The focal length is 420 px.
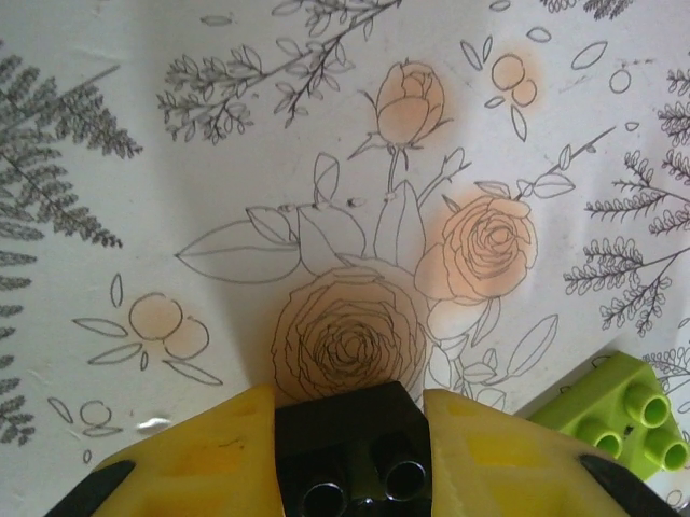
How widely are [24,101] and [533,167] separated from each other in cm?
11.0

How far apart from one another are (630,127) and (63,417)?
151 millimetres

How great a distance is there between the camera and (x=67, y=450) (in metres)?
0.088

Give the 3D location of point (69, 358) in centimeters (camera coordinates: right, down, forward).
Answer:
(-5.8, 2.0, 8.6)

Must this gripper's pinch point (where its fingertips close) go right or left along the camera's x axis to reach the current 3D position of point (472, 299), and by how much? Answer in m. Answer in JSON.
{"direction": "right", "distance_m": 0.029}

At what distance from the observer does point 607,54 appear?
0.104 meters

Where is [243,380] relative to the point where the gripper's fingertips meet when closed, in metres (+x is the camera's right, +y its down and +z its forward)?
(-0.026, -0.007, 0.001)

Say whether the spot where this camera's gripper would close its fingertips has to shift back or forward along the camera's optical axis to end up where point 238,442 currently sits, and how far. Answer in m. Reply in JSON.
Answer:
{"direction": "back", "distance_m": 0.023}

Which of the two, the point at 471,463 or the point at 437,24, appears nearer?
the point at 471,463

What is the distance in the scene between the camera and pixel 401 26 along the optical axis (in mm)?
92

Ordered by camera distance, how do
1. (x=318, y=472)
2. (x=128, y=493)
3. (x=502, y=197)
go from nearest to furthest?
(x=128, y=493) → (x=318, y=472) → (x=502, y=197)

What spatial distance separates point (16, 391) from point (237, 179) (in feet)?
0.205

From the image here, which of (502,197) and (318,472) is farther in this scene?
(502,197)

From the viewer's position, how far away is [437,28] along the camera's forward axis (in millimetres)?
93

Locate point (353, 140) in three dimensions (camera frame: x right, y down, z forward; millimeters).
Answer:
(1, -26, 93)

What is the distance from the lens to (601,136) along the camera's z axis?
10.7cm

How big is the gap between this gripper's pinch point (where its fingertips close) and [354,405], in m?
0.002

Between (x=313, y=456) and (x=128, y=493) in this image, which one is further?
(x=313, y=456)

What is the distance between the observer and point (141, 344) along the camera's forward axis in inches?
3.50

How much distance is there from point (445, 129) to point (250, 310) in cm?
6.1

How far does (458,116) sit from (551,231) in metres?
0.038

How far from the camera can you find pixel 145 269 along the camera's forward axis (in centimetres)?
8.7

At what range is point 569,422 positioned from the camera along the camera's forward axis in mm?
106

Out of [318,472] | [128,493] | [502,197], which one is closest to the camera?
[128,493]

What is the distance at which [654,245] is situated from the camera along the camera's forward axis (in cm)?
11.5

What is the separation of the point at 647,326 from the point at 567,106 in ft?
0.220

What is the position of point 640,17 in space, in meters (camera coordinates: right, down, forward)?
(0.073, -0.061, 0.105)
